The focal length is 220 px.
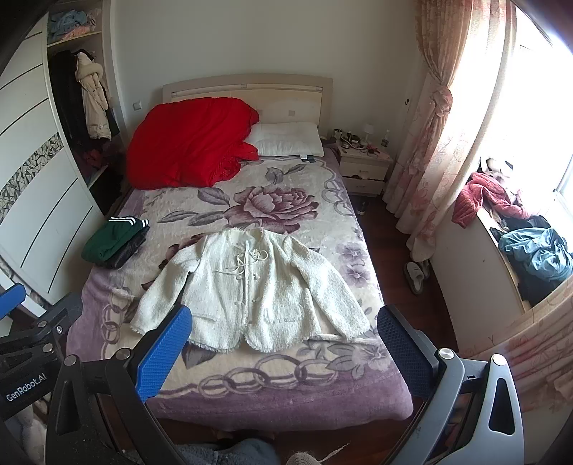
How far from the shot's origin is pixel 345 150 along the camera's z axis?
166.7cm

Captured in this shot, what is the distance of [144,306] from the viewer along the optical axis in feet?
2.281

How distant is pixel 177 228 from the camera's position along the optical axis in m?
1.042

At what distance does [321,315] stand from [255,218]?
59.7 cm

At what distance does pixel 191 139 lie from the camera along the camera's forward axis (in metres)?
1.206

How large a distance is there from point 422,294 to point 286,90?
6.066ft

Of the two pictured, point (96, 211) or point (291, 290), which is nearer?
point (291, 290)

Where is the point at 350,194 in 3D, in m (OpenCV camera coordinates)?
(0.599, -0.440, 1.931)

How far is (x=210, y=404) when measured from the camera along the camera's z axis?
546mm

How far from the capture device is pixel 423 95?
1.124 metres

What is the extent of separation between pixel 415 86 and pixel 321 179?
4.183 ft

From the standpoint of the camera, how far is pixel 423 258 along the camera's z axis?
4.688 feet

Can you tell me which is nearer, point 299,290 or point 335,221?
point 299,290

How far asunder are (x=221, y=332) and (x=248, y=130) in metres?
1.364

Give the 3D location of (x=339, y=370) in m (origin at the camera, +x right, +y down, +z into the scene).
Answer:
(0.186, 0.442, 0.652)

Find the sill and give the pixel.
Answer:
[486,223]

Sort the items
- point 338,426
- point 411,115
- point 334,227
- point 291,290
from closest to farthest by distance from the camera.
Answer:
point 338,426
point 291,290
point 334,227
point 411,115

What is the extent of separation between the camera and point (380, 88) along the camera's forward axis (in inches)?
56.72
